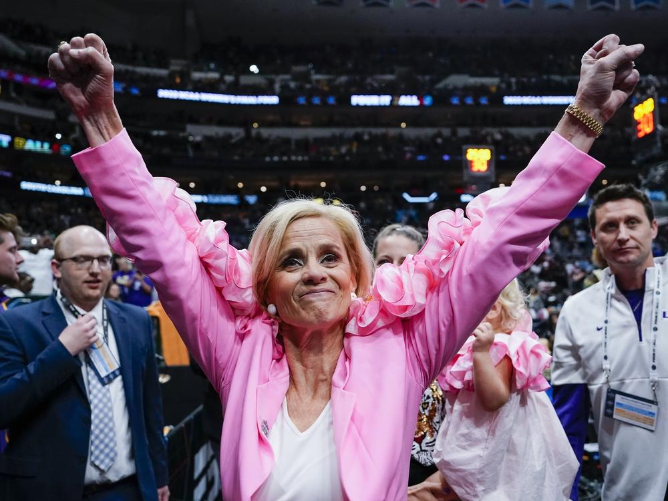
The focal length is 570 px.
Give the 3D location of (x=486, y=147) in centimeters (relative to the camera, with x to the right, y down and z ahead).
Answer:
(203, -138, 765)

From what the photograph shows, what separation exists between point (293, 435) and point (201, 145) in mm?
26165

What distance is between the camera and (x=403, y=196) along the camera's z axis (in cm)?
2647

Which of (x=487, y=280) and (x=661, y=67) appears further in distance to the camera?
(x=661, y=67)

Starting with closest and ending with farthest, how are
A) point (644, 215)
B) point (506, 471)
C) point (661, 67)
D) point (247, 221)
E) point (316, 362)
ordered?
point (316, 362) < point (506, 471) < point (644, 215) < point (247, 221) < point (661, 67)

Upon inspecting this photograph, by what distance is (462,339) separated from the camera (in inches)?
54.3

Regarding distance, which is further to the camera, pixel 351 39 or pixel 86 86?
pixel 351 39

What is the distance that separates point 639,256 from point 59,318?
8.17ft

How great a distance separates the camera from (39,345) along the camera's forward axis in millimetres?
2502

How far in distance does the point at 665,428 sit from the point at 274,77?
2764 cm

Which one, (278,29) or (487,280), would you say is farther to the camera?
(278,29)

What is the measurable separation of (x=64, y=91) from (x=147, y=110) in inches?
1101

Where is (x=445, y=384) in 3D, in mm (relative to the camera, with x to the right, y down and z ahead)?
(386, 464, 1990)

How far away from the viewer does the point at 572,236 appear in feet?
75.0

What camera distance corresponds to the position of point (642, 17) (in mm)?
26359

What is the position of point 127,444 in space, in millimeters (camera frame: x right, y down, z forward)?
(-925, 871, 2576)

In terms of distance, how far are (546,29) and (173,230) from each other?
31.5 meters

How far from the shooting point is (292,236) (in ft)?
4.78

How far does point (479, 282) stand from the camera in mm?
1270

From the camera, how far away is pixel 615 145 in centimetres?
2658

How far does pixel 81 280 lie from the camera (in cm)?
267

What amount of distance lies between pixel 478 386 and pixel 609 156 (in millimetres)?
27498

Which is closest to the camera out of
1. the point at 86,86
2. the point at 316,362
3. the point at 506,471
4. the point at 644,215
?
the point at 86,86
